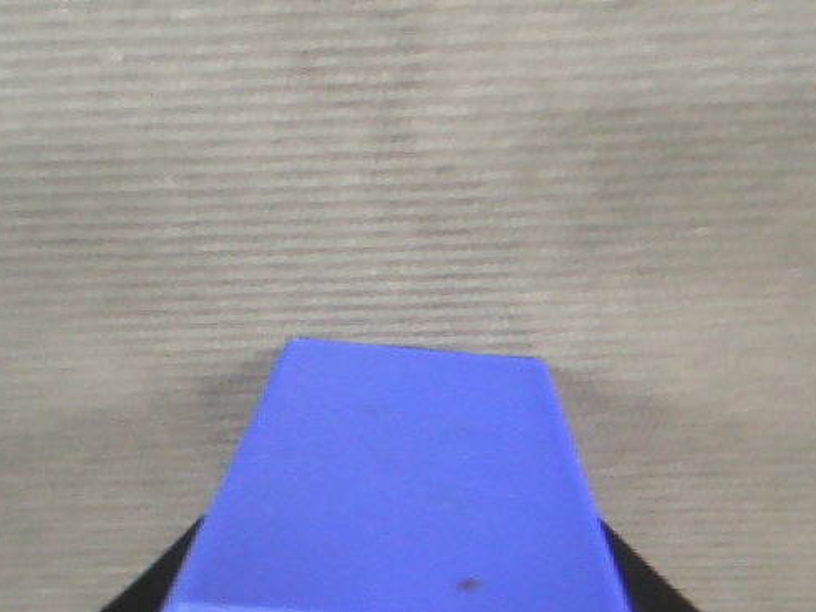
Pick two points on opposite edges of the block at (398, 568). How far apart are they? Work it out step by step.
Real size: about 4.6 cm
Opposite edges: (183, 568), (614, 568)
Size in pixels = 614 - 183 = 431 px
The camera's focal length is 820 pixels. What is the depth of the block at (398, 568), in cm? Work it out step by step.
Depth = focal length * real size / size in pixels = 820 * 4.6 / 431 = 8.8 cm
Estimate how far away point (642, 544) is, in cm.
15.3
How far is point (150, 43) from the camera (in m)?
0.125
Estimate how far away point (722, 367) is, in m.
0.138
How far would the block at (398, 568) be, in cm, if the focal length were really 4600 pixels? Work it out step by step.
Depth = focal length * real size / size in pixels = 4600 * 4.6 / 431 = 49.1 cm
